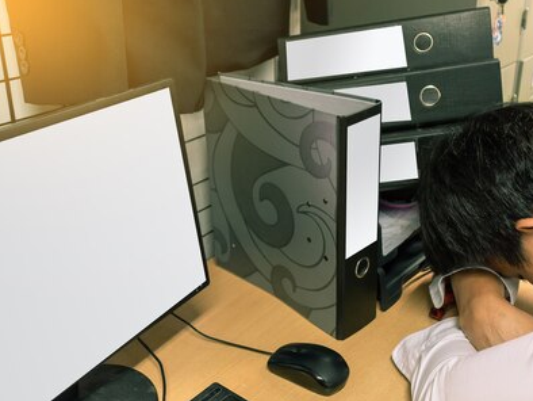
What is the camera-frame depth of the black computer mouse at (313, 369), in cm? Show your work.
Opposite edges: (271, 353), (344, 386)
Actual size across the line of sight ≈ 11.6 cm
Apparent size = √((344 − 271)² + (386 − 353)²) = 80 px
Focal length ≈ 570 px
Distance = focal length × actual size / apparent size = 570 × 11.6 / 80 = 82.7 cm
